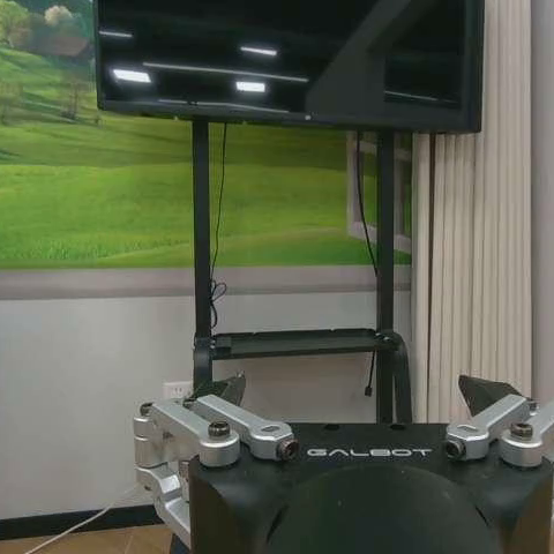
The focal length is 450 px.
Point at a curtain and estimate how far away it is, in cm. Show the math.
Location: (470, 231)
Opposite edges: (413, 211), (531, 211)
Apparent size = 531 − 413 = 118 px
True size ≈ 36.9 cm
Depth = focal length × true size ÷ apparent size = 450 × 36.9 ÷ 118 = 140.7 cm
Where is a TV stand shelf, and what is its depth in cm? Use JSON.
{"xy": [297, 342], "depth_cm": 119.9}
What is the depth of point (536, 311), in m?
1.415
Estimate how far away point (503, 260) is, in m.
1.361
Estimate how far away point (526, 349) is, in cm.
139.4
